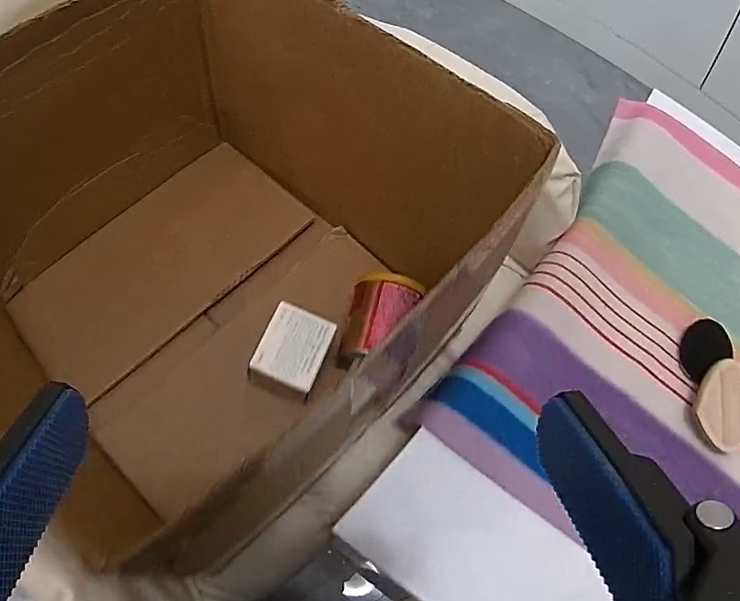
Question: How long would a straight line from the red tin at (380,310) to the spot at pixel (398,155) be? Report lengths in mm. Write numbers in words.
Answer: One hundred six millimetres

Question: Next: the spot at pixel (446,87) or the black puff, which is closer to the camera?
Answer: The spot at pixel (446,87)

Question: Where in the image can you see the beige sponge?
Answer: (728,406)

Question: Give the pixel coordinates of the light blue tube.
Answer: No light blue tube in view

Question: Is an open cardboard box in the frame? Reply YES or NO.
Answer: YES

